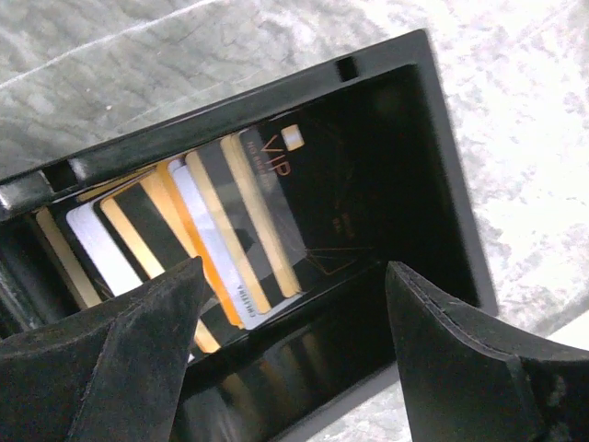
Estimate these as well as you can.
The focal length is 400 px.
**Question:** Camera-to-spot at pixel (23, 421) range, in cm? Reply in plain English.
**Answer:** 5.9 centimetres or so.

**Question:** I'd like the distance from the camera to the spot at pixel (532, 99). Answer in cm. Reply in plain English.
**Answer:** Roughly 25.5 centimetres.

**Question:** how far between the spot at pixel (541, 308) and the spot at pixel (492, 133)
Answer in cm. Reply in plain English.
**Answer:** Roughly 13.8 centimetres in a straight line.

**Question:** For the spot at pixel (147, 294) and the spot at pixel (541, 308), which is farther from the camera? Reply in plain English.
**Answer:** The spot at pixel (541, 308) is the more distant one.

